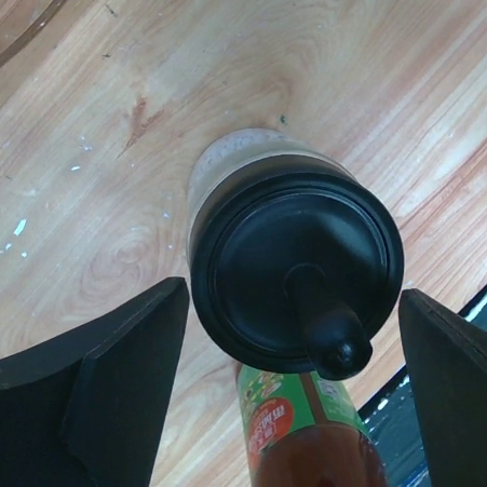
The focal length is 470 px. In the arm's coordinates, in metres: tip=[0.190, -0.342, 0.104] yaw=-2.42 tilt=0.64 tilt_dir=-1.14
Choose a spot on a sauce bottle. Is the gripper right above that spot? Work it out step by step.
Sauce bottle: pixel (312, 449)
Where the gripper would land: (291, 290)
Error right in the picture ≈ 0.012 m
Error up in the picture ≈ -0.070 m
Picture right, in the arm's axes = (cos(yaw), sin(yaw)) = (cos(-2.42), sin(-2.42)) = (-0.751, -0.661)
Picture up, in the arm's axes = (-sin(yaw), cos(yaw)) = (0.661, -0.751)
Move = error right * picture right + error up * picture up = 0.012 * (-0.751, -0.661) + (-0.070) * (0.661, -0.751) = (-0.055, 0.045) m
Goal = tip + move = (0.190, -0.342) + (-0.055, 0.045) = (0.135, -0.297) m
Length of the move = sqrt((-0.055)^2 + 0.045^2) = 0.071 m
Lined up (within 0.02 m)? 0.071 >= 0.02, so no
